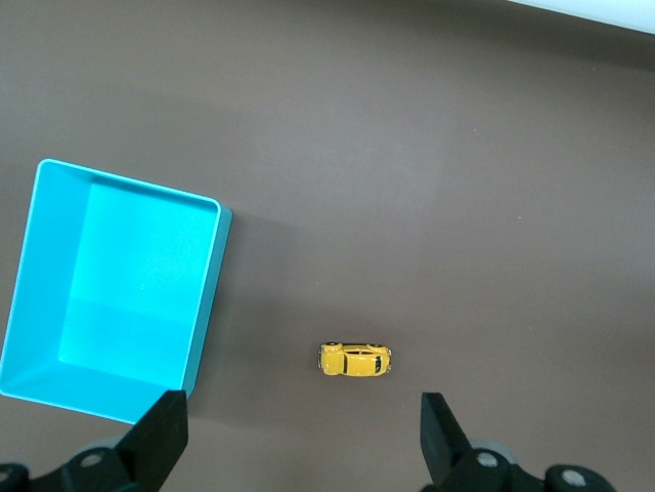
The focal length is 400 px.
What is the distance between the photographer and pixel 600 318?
0.613 meters

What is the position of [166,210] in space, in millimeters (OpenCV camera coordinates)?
(-248, -60, 596)

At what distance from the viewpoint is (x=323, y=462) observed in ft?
2.108

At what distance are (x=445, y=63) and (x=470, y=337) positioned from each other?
41.3 cm

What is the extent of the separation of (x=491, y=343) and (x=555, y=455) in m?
0.219

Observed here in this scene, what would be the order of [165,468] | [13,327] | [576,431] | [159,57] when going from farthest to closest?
[576,431], [159,57], [13,327], [165,468]

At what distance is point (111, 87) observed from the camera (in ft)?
1.895

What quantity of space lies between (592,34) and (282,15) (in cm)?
44.5

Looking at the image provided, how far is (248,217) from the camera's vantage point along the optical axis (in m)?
0.598

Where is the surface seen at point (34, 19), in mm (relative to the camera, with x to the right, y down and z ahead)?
(-426, -331, 568)

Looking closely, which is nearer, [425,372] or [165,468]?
[165,468]

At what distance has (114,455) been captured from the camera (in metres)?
0.107

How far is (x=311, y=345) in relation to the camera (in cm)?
62.0

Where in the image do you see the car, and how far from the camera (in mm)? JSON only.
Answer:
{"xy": [354, 359], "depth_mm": 574}

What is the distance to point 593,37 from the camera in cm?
56.6

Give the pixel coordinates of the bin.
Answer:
[211, 296]

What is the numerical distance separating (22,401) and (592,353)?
0.912m

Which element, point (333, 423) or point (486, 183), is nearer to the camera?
point (486, 183)

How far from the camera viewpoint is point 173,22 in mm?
567
